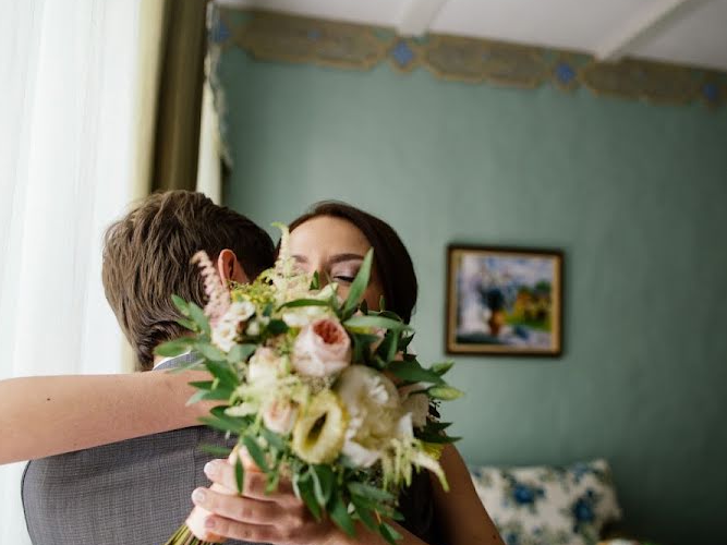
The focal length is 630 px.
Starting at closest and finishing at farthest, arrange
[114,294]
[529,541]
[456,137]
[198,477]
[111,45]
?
[198,477] < [114,294] < [111,45] < [529,541] < [456,137]

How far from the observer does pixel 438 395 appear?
0.85 m

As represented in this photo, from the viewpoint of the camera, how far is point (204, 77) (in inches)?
92.5

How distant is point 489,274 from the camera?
390 centimetres

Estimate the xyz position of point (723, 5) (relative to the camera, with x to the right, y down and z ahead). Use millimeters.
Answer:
(2001, -1483, 3396)

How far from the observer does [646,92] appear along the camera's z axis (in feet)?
13.8

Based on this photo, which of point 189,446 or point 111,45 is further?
point 111,45

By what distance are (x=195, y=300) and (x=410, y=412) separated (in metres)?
0.45

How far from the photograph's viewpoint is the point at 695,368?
13.7 ft

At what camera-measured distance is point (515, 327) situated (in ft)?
12.9

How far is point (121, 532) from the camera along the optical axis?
0.95 m

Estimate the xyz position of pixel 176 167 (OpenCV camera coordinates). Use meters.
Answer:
(-0.54, -0.31, 1.87)

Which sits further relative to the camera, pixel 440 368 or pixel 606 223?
pixel 606 223

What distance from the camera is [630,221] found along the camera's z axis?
413 cm

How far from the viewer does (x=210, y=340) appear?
0.83 m

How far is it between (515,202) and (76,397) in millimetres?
3438

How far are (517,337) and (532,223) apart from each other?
2.40 feet

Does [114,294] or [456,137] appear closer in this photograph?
[114,294]

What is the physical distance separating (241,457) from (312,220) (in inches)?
39.6

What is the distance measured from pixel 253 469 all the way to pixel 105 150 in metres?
1.04

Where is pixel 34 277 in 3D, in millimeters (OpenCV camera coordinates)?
(-573, 8, 1138)

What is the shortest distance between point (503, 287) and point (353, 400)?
3.27 meters

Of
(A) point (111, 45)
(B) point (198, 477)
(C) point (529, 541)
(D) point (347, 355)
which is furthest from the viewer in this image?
(C) point (529, 541)
